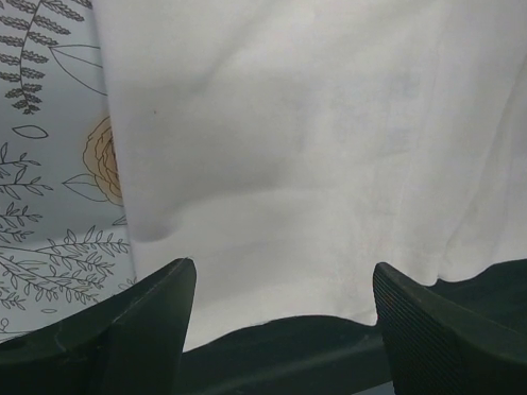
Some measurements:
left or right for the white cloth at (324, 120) right
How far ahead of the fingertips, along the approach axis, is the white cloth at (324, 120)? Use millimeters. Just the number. 54
